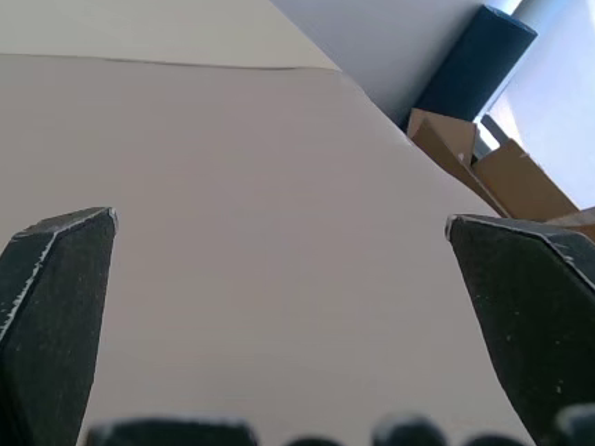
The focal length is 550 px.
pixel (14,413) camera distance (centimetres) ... 6
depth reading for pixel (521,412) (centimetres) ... 9
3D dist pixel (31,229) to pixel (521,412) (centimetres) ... 8
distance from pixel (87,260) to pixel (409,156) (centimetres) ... 37
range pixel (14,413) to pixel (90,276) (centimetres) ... 3
